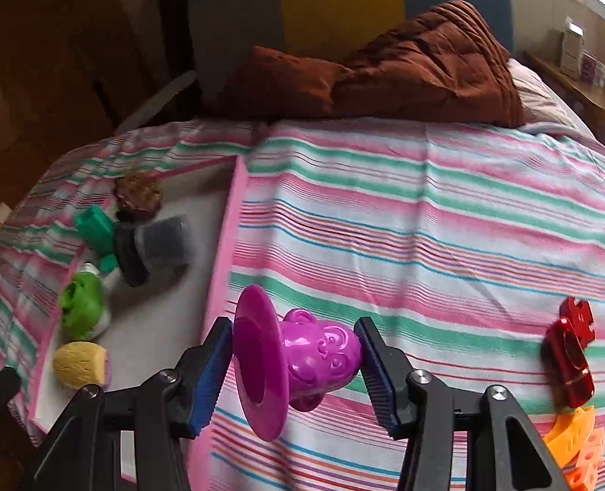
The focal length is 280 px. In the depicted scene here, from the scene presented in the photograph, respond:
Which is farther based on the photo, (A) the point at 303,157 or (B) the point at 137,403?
(A) the point at 303,157

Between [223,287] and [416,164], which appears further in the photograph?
[416,164]

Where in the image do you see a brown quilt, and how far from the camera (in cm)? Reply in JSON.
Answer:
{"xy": [390, 68], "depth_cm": 30.6}

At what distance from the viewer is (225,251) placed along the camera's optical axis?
0.205 m

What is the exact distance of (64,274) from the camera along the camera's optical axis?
0.267 m

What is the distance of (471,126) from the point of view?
31.6 cm

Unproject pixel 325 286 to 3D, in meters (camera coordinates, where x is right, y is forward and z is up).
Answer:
(0.017, 0.204, -0.030)

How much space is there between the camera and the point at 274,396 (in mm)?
77

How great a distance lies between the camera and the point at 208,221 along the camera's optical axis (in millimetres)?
260

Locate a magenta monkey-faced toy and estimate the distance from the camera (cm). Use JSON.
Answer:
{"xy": [299, 360], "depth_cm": 8.5}

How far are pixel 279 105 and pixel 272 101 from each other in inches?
0.42

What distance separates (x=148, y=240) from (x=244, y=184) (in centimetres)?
11.7

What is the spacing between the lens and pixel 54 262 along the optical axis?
0.288 meters

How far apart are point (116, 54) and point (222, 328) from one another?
1499mm

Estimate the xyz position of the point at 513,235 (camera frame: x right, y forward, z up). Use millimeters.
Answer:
(198, 206, 10)

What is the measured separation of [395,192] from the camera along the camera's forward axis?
25.6 cm

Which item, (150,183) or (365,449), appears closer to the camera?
(365,449)

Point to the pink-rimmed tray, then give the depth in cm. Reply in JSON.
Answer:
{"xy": [226, 231], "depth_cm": 21.1}

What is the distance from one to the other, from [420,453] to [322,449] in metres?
0.115

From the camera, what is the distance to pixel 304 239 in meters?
0.233
